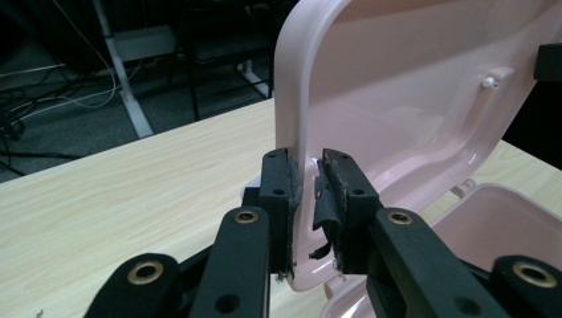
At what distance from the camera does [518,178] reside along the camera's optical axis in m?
0.44

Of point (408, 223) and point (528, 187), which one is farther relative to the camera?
point (528, 187)

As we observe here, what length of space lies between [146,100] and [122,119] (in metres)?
0.20

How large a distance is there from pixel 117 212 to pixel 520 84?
0.43 metres

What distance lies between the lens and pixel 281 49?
0.311ft

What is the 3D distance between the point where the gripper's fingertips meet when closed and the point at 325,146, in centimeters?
5.3

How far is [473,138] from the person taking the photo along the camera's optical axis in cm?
24.4

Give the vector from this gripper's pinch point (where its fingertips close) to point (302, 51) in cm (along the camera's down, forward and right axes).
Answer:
(-4.0, -2.8, -0.3)

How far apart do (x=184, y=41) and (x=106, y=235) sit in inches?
40.23

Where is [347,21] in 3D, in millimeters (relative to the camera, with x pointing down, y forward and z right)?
(-57, 120, 28)

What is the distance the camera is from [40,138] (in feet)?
4.43

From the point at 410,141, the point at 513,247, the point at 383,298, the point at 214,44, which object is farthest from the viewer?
the point at 214,44

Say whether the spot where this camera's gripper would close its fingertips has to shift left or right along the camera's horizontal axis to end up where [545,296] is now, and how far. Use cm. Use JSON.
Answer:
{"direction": "right", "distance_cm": 3.7}

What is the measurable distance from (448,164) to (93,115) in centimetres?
170.5

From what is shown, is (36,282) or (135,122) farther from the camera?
(135,122)

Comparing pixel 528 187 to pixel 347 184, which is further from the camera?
pixel 528 187

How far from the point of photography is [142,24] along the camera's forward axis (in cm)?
169.0

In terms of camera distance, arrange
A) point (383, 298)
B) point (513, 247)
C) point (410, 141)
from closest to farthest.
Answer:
point (383, 298) → point (410, 141) → point (513, 247)

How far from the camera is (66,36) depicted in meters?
1.51

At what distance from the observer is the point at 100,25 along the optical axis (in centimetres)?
142.4

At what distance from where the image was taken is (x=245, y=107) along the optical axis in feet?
1.79

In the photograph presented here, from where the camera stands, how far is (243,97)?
1724 millimetres

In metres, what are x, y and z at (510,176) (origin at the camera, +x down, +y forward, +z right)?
(0.027, 0.439, 0.354)

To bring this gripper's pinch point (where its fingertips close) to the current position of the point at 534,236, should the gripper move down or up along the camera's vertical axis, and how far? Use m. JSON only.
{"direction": "down", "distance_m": 0.058}

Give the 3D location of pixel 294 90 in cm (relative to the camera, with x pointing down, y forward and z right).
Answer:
(-2.2, 9.2, 0.4)

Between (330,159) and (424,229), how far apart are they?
1.57 inches

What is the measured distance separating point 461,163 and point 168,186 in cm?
34.6
